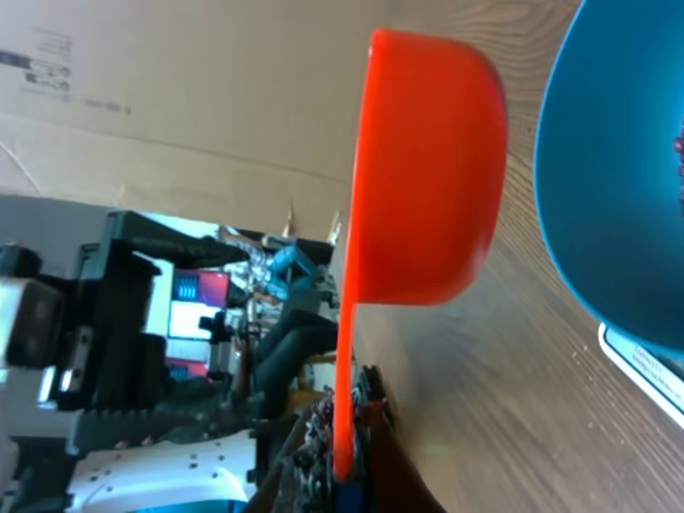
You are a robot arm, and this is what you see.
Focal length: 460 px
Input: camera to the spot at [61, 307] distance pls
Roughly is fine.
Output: 26 centimetres
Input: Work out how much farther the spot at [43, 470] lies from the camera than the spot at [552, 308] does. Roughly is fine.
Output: 15 centimetres
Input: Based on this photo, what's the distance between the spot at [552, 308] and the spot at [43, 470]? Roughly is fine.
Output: 52 centimetres
